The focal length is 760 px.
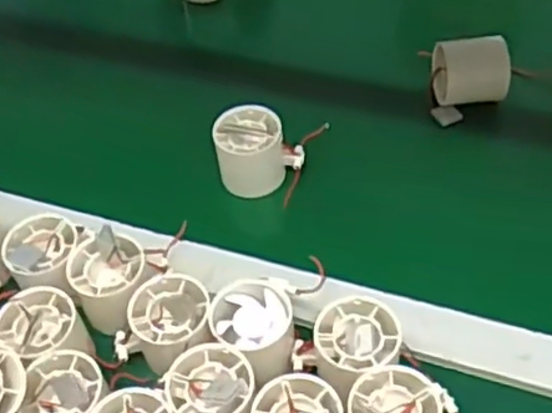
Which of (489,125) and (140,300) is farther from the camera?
(489,125)

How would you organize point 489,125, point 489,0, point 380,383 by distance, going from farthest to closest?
point 489,0, point 489,125, point 380,383

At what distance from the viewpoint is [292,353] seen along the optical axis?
0.501 m

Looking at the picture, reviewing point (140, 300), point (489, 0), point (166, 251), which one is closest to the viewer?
point (140, 300)

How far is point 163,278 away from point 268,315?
7.7 cm

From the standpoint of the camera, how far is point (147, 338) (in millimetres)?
496

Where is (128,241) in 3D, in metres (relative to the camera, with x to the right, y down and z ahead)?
(-0.104, 0.025, 0.538)

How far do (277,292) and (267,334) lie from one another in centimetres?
3.0

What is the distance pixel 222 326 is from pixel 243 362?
0.112 ft

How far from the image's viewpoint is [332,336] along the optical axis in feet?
1.578

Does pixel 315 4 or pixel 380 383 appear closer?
pixel 380 383

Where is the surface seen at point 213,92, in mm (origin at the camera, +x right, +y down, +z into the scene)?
(-80, -145, 980)

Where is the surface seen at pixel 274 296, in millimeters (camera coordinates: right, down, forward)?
(-1, 60, 507)

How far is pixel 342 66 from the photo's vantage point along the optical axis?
38.90 inches

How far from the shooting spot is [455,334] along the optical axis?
50.8 cm

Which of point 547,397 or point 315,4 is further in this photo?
point 315,4

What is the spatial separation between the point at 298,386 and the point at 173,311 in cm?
10.2

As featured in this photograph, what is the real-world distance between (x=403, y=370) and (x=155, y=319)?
0.164 meters

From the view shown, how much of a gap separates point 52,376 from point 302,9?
1.991ft

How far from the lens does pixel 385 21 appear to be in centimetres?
95.2

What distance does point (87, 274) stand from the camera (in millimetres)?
532

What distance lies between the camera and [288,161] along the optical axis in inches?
24.28

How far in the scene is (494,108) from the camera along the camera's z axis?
68.4 centimetres
